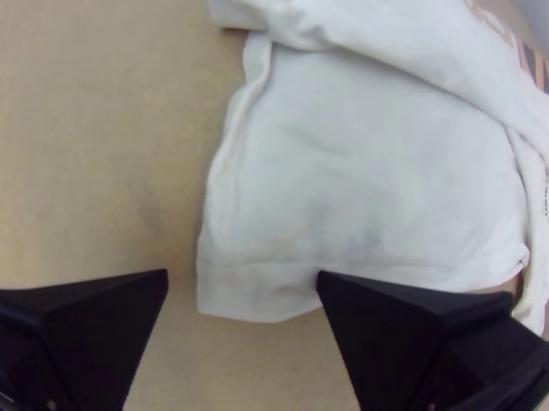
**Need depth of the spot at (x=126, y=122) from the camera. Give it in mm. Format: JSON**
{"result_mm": 113}

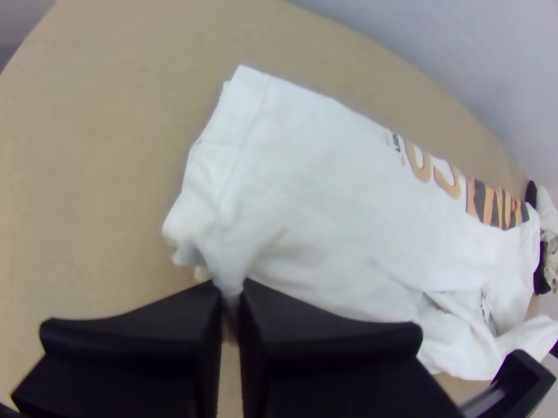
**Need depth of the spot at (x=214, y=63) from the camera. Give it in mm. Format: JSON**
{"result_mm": 225}

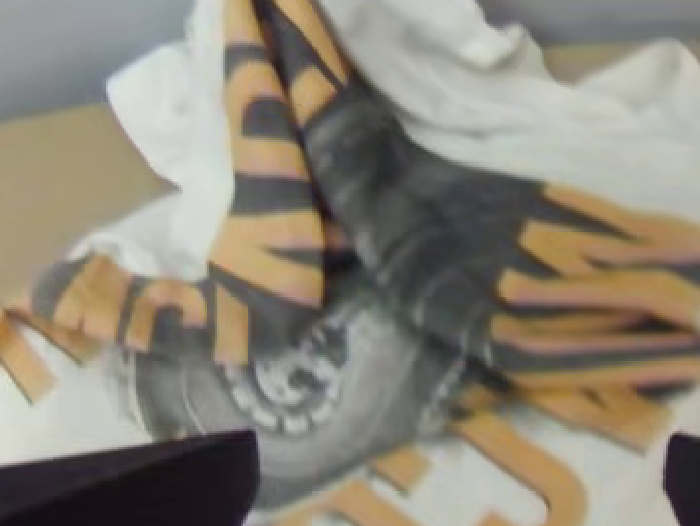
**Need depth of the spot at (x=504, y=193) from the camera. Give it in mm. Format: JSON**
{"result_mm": 350}

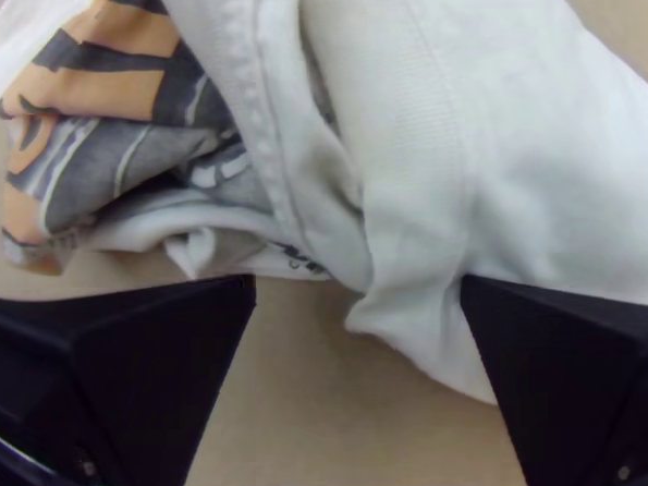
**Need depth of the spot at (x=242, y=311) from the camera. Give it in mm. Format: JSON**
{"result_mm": 109}

